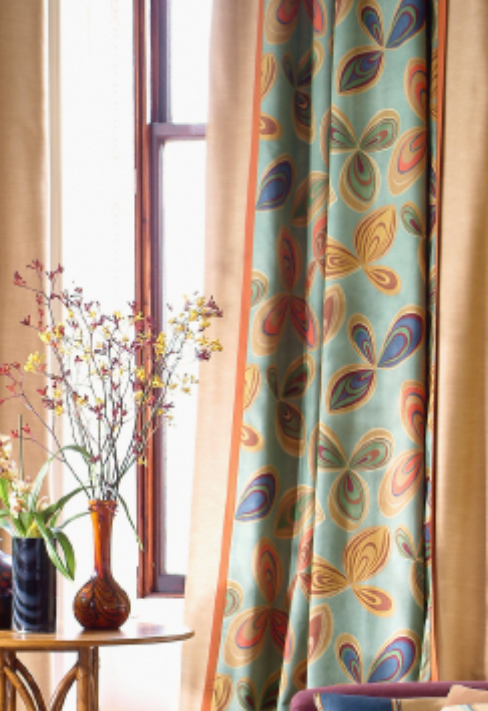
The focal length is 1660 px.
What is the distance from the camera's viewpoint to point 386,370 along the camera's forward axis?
16.2 feet

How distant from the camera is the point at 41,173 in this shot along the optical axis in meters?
5.30

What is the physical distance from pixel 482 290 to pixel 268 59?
957 mm

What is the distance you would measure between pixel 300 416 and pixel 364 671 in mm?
802

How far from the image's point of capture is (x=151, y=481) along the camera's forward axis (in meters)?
5.96

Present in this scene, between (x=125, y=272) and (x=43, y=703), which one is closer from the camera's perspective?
(x=43, y=703)

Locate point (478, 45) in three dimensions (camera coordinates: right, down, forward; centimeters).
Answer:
(69, -91, 490)

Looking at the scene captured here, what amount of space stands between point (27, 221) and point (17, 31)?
60 cm

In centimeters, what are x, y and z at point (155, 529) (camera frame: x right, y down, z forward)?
(-32, 63, 602)

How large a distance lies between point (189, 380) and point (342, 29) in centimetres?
117

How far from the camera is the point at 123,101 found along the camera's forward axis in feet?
19.2

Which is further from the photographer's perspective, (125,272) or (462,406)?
(125,272)

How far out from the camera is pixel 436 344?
494cm

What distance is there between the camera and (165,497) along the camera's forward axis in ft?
19.7

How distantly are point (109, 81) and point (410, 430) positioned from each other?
180cm

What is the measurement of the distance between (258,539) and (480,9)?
1.71 m

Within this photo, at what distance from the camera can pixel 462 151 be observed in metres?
4.90

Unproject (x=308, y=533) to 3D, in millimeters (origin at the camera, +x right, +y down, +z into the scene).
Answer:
(192, 532, 4936)

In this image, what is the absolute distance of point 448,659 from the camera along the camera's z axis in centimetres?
485

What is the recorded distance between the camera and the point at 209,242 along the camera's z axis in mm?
5143

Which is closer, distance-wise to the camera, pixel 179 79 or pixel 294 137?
pixel 294 137
